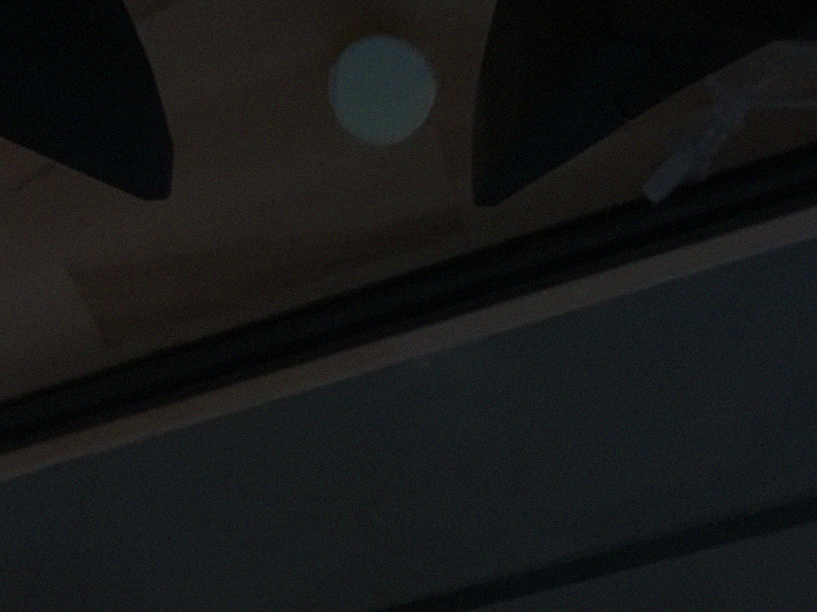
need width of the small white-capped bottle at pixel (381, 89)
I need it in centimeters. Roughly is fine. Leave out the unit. 3
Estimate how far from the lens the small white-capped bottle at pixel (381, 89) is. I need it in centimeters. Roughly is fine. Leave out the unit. 17
